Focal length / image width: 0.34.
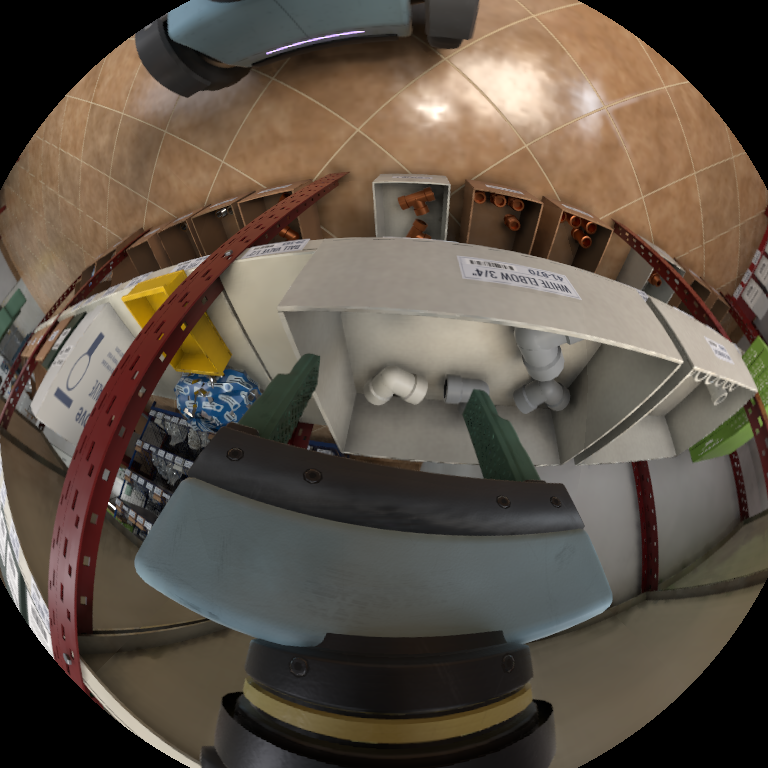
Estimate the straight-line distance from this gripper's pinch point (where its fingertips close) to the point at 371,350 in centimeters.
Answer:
16.1

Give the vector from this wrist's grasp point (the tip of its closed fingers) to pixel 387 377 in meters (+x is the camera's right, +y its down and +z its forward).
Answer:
(-0.003, -0.009, 0.151)

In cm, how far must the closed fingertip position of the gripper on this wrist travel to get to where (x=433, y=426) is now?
21.6

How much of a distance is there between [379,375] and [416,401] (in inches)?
2.20

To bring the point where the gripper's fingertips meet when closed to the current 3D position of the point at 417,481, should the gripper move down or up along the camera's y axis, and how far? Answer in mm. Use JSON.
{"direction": "down", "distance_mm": 23}

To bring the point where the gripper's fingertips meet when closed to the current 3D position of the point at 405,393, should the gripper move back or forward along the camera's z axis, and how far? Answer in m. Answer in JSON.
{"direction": "forward", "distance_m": 0.160}

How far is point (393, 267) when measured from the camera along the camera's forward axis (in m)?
0.161

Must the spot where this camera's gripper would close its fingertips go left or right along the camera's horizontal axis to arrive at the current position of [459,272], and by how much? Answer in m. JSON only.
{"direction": "right", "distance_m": 0.044}

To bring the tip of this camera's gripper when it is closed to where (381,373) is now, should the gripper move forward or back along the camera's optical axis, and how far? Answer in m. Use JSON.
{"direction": "forward", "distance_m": 0.160}

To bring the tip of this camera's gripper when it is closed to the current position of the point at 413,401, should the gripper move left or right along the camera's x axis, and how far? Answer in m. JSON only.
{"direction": "right", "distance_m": 0.030}

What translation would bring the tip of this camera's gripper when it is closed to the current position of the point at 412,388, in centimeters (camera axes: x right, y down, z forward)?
(2.7, 0.4, 15.8)

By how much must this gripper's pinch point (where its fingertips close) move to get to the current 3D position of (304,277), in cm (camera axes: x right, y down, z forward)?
(-6.1, -7.3, 0.7)

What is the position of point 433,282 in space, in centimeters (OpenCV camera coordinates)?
(3.1, -6.3, 15.0)

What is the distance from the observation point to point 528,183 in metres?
0.462

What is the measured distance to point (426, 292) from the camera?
143mm

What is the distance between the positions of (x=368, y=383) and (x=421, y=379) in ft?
0.222

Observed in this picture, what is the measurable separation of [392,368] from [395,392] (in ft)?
0.097

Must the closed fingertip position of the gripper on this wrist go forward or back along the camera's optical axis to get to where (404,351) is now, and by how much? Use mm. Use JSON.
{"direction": "forward", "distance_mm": 149}

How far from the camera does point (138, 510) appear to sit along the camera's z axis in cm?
154.7

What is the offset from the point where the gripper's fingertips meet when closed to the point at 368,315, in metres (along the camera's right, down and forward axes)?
(-0.023, -0.073, 0.110)
